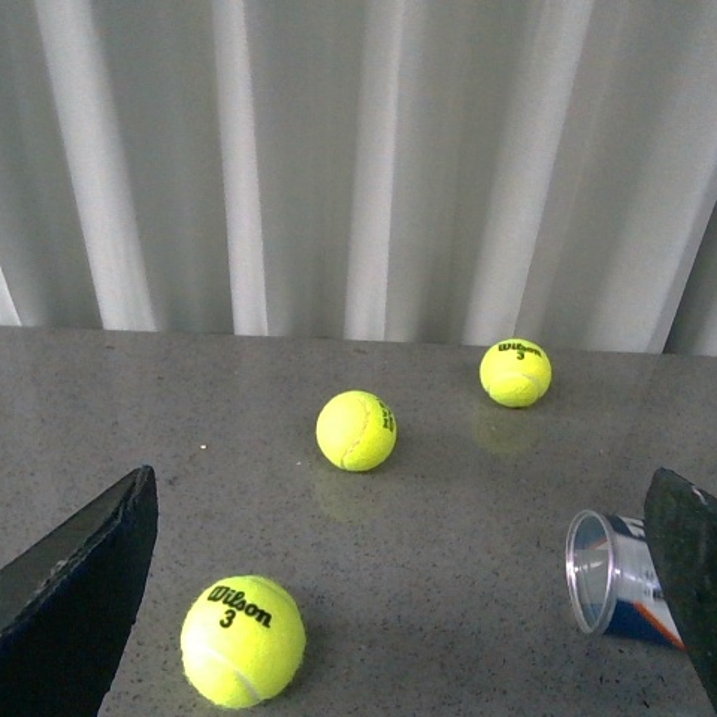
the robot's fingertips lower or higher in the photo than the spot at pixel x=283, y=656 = Higher.
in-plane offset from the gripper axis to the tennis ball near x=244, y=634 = 6 cm left, then 20 cm down.
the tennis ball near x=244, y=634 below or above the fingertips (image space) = Below.
